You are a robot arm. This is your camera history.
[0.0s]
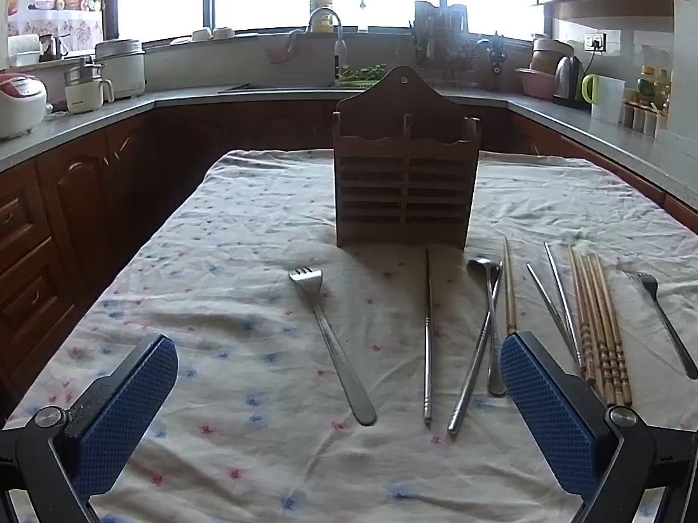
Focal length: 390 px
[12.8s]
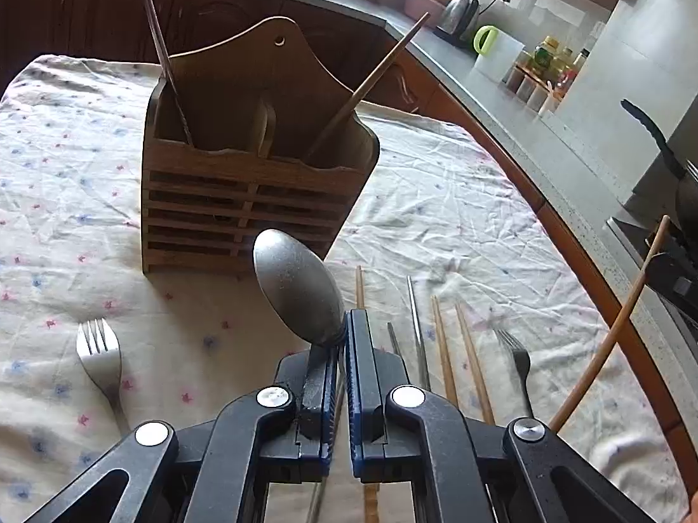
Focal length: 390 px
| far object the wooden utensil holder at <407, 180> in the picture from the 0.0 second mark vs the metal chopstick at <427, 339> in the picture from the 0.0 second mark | The wooden utensil holder. |
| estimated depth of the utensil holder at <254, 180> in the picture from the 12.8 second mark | 24 cm. |
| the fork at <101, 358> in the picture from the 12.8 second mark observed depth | 20 cm. |
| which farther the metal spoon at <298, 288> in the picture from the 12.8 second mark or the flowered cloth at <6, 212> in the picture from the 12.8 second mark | The flowered cloth. |
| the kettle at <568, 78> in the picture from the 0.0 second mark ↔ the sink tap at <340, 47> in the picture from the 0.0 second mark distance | 104 cm. |
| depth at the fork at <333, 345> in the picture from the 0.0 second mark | 27 cm. |
